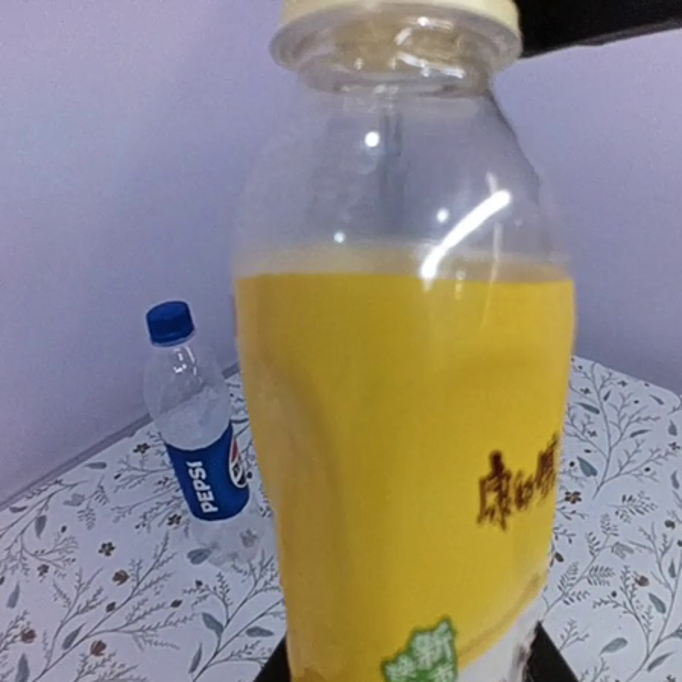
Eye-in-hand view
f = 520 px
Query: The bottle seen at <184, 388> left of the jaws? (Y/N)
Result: Y.
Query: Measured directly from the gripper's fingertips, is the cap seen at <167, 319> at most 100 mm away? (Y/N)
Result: N.
